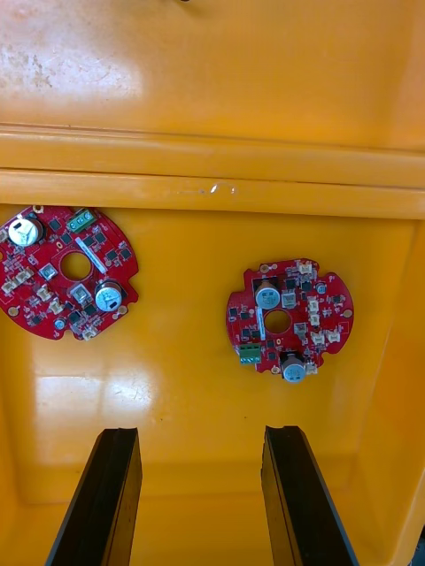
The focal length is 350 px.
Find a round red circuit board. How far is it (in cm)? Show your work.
Location: (316, 315)
Edge pixels: (227, 316), (352, 316)
Span in pixels = 352 - 227 = 125 px
True span: about 9.0 cm
Distance from the camera = focal length * true span / span in pixels = 350 * 9.0 / 125 = 25.2 cm
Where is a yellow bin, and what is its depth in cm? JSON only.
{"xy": [208, 144], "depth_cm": 15.6}
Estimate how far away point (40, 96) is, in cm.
19.8
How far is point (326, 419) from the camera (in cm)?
29.7
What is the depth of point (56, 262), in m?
0.221
